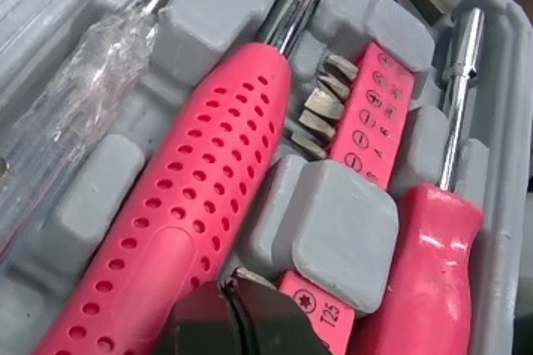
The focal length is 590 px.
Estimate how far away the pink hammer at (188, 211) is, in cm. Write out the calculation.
Real size ≈ 2.1 cm
Opposite edges: (136, 183), (233, 236)
Apparent size = √((233 − 136)² + (236 − 183)²) = 111 px
Depth = focal length × real size / apparent size = 590 × 2.1 / 111 = 11.2 cm
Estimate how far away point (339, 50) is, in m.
0.16
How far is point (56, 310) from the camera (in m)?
0.10
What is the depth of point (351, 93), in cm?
14.4
